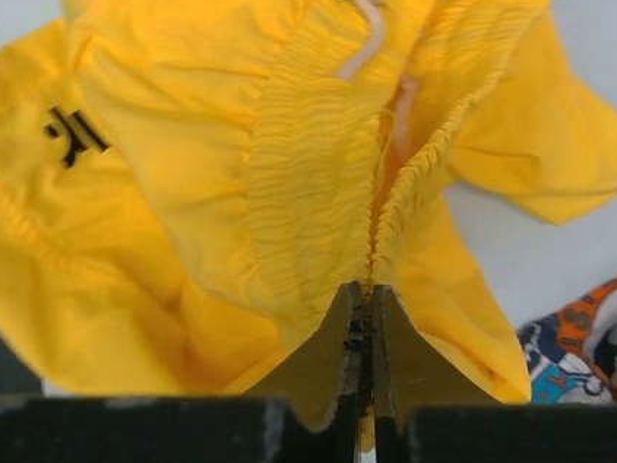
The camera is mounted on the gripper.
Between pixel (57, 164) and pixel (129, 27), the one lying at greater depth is pixel (57, 164).
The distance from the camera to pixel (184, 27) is 21.8 cm.
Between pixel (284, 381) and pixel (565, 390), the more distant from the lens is pixel (565, 390).
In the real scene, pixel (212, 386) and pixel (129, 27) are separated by 17.6 cm, point to point.
